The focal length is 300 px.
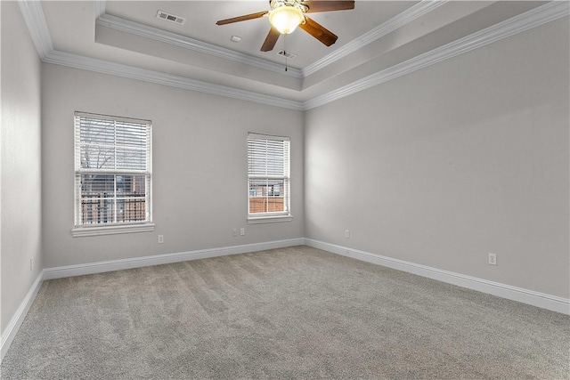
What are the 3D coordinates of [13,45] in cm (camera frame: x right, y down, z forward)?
(-222, -118, 249)

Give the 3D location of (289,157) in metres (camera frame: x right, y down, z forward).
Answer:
(0.10, -0.63, 5.93)

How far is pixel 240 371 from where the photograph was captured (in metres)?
1.92

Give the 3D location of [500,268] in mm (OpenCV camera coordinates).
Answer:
(2295, 833, 3223)

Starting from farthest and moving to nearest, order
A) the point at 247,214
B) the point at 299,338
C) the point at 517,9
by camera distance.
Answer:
the point at 247,214
the point at 517,9
the point at 299,338

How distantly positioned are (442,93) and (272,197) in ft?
10.8

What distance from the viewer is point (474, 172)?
11.3ft

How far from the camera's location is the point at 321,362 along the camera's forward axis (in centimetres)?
202

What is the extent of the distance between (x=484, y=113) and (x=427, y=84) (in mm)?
849

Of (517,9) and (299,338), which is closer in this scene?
(299,338)

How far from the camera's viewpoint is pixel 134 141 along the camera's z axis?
174 inches

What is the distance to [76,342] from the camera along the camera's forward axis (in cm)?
229

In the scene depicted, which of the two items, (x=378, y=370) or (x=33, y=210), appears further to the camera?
(x=33, y=210)

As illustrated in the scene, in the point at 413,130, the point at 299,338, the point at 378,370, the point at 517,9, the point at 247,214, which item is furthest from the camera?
the point at 247,214

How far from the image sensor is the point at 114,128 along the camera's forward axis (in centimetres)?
425

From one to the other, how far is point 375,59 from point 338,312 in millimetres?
3173

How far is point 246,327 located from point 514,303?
8.71ft

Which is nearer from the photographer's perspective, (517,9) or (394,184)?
(517,9)

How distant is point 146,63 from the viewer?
13.5 ft

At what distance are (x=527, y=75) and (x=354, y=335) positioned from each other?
3025 mm

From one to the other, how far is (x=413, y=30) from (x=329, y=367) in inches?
139

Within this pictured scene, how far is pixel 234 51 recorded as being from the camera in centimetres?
445

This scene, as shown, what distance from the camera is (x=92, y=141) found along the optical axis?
13.5 ft
